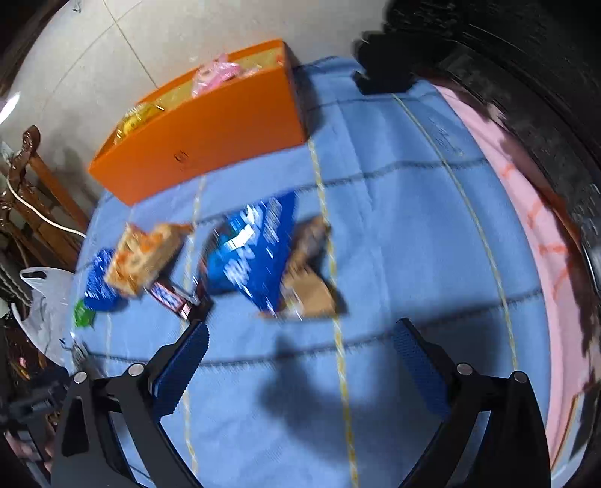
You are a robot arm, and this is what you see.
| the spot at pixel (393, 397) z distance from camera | 13.8 centimeters. |
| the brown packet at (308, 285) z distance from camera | 15.7 centimeters. |
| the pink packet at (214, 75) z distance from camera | 21.0 centimeters. |
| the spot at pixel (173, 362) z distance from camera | 7.1 centimeters. |
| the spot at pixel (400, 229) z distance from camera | 19.3 centimeters. |
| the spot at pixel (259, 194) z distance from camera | 25.0 centimeters. |
